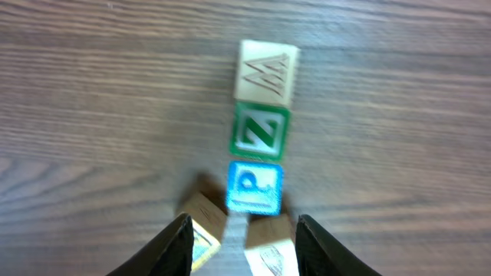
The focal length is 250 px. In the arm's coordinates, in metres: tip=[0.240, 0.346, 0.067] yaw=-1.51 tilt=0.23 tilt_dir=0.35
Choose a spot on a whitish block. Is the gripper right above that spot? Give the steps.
Whitish block: at (268, 58)
Spot straight below the gripper: (249, 182)
Error right in the image: about 0.010 m
Error up in the image: about 0.067 m
Image right, in the arm's axes = (cos(yaw), sin(yaw)) = (cos(-1.51), sin(-1.51)) = (0.061, -0.998)
Image up, in the arm's axes = (-sin(yaw), cos(yaw)) = (0.998, 0.061)
Move = error right * image right + error up * image up = 0.010 * (0.061, -0.998) + 0.067 * (0.998, 0.061) = (0.067, -0.006) m
Goal = tip + move = (0.240, 0.346) + (0.067, -0.006) = (0.307, 0.340) m
Distance to move = sqrt(0.067^2 + (-0.006)^2) = 0.067 m
Lined up (within 0.02 m)? 0.067 >= 0.02, so no
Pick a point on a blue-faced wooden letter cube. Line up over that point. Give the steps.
Blue-faced wooden letter cube: at (255, 177)
Spot straight below the gripper: (249, 182)
Error right in the image: about 0.003 m
Error up in the image: about 0.003 m
Image right, in the arm's axes = (cos(yaw), sin(yaw)) = (cos(-1.51), sin(-1.51)) = (0.061, -0.998)
Image up, in the arm's axes = (-sin(yaw), cos(yaw)) = (0.998, 0.061)
Move = error right * image right + error up * image up = 0.003 * (0.061, -0.998) + 0.003 * (0.998, 0.061) = (0.003, -0.003) m
Goal = tip + move = (0.240, 0.346) + (0.003, -0.003) = (0.243, 0.343) m
Distance to move = sqrt(0.003^2 + (-0.003)^2) = 0.004 m
Lined up already (within 0.02 m)? 0.004 < 0.02, so yes
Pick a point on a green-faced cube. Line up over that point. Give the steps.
Green-faced cube: at (261, 119)
Spot straight below the gripper: (249, 182)
Error right in the image: about 0.007 m
Error up in the image: about 0.036 m
Image right, in the arm's axes = (cos(yaw), sin(yaw)) = (cos(-1.51), sin(-1.51)) = (0.061, -0.998)
Image up, in the arm's axes = (-sin(yaw), cos(yaw)) = (0.998, 0.061)
Move = error right * image right + error up * image up = 0.007 * (0.061, -0.998) + 0.036 * (0.998, 0.061) = (0.036, -0.005) m
Goal = tip + move = (0.240, 0.346) + (0.036, -0.005) = (0.276, 0.341) m
Distance to move = sqrt(0.036^2 + (-0.005)^2) = 0.036 m
Lined up already (within 0.02 m)? 0.036 >= 0.02, so no
